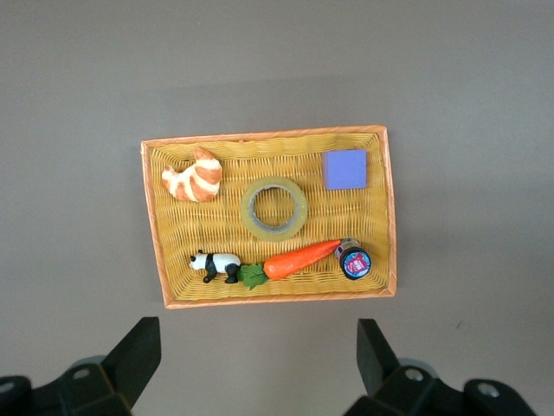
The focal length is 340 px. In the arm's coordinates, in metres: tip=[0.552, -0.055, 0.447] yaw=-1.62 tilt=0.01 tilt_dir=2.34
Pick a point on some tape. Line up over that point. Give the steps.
Tape: pixel (273, 209)
Where the gripper would land: (276, 222)
Offset right in the image ~ -0.006 m
Offset up in the image ~ 0.024 m
Image right, in the arm's axes = (cos(yaw), sin(yaw)) = (cos(-1.62), sin(-1.62)) = (-0.049, -0.999)
Image up, in the arm's axes = (-sin(yaw), cos(yaw)) = (0.999, -0.049)
Move = offset right * image right + offset up * image up = -0.006 * (-0.049, -0.999) + 0.024 * (0.999, -0.049) = (0.024, 0.005) m
New position = tip + move = (0.552, -0.055) + (0.024, 0.005) = (0.576, -0.050) m
Length of the move = sqrt(0.024**2 + 0.005**2) = 0.025 m
Lined up before moving (within 0.02 m)? 0.025 >= 0.02, so no
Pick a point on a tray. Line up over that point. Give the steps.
Tray: pixel (155, 224)
Where the gripper would land: (276, 222)
Offset right in the image ~ -0.199 m
Offset up in the image ~ 0.005 m
Image right, in the arm's axes = (cos(yaw), sin(yaw)) = (cos(-1.62), sin(-1.62)) = (-0.049, -0.999)
Image up, in the arm's axes = (-sin(yaw), cos(yaw)) = (0.999, -0.049)
Move = offset right * image right + offset up * image up = -0.199 * (-0.049, -0.999) + 0.005 * (0.999, -0.049) = (0.015, 0.199) m
New position = tip + move = (0.552, -0.055) + (0.015, 0.199) = (0.567, 0.144) m
Length of the move = sqrt(0.015**2 + 0.199**2) = 0.200 m
Lined up before moving (within 0.02 m)? 0.200 >= 0.02, so no
